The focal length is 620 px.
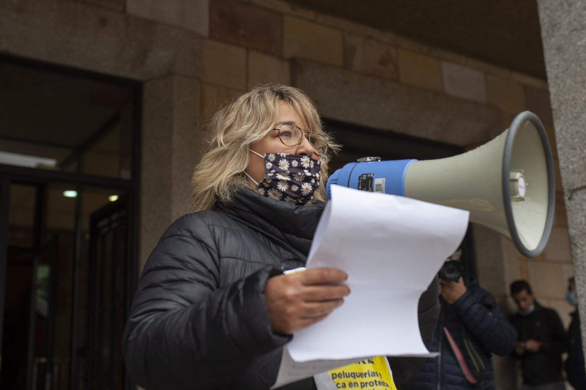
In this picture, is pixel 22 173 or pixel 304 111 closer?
pixel 304 111

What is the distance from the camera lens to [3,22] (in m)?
4.13

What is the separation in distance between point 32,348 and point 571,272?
5.37m

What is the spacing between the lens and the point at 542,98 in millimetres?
6949

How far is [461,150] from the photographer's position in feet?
21.7

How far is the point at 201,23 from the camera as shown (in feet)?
16.0

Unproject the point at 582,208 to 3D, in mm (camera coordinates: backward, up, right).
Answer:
(-2598, -55, 1218)

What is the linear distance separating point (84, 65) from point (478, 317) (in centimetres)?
324

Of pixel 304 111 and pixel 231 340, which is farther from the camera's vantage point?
pixel 304 111

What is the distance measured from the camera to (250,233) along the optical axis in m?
1.52

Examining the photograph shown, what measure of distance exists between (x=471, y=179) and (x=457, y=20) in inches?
200

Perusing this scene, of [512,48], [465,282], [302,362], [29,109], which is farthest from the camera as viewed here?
[512,48]

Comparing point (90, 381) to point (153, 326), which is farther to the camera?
point (90, 381)

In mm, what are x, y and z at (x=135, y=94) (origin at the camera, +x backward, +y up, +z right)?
(-4859, 790, -1237)

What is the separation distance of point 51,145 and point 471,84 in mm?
4178

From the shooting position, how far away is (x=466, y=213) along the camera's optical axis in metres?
1.04

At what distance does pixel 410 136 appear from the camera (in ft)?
20.1

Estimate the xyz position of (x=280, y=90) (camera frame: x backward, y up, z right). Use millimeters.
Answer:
(-1876, 317, -38)

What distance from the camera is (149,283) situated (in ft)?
4.24

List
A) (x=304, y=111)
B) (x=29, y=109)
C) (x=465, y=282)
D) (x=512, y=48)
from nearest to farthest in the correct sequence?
1. (x=304, y=111)
2. (x=465, y=282)
3. (x=29, y=109)
4. (x=512, y=48)

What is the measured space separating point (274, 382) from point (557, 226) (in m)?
6.18

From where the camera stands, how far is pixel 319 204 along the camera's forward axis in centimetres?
167

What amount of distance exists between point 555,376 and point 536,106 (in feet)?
9.86
